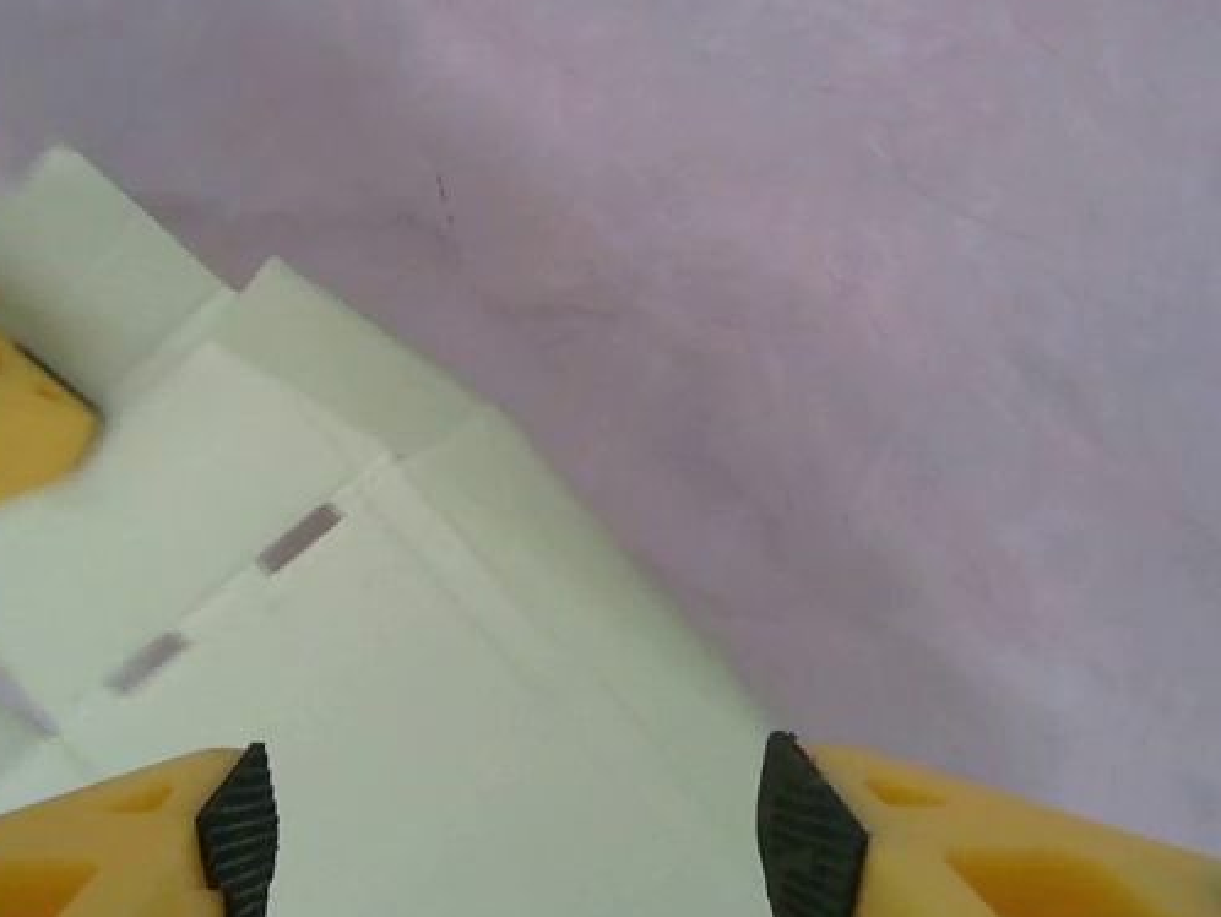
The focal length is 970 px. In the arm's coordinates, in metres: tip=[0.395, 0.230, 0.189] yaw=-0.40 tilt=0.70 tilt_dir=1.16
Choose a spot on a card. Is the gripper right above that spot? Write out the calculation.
Card: at (418, 677)
Where the gripper would land: (509, 730)
Error right in the picture: about -0.019 m
Error up in the picture: about 0.011 m
Picture right, in the arm's axes = (cos(yaw), sin(yaw)) = (cos(-0.40), sin(-0.40)) = (0.921, -0.389)
Picture up, in the arm's axes = (-sin(yaw), cos(yaw)) = (0.389, 0.921)
Move = error right * picture right + error up * picture up = -0.019 * (0.921, -0.389) + 0.011 * (0.389, 0.921) = (-0.013, 0.018) m
Target = tip + move = (0.395, 0.230) + (-0.013, 0.018) = (0.382, 0.248) m
Distance to move = sqrt((-0.013)^2 + 0.018^2) = 0.022 m
Lined up (within 0.02 m)? 0.022 >= 0.02, so no
